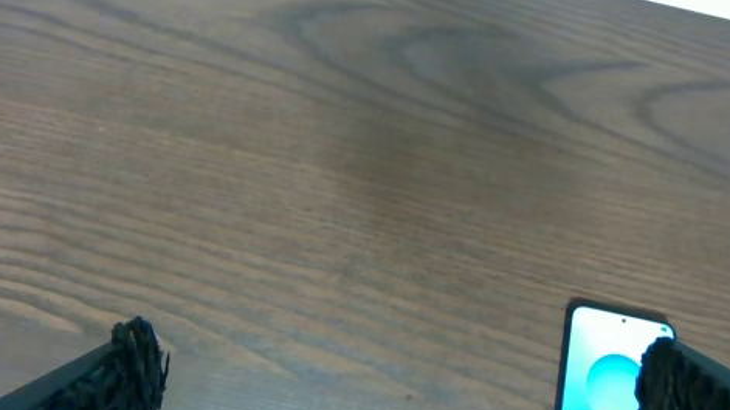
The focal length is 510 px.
**how far sideways is the phone from the tool tip
Answer in a sentence.**
Laterally, the phone lies away from the gripper tips by 14 cm right.

**Please report the distance between the lens and the phone. Answer in a sentence.**
The phone is at a depth of 34 cm.

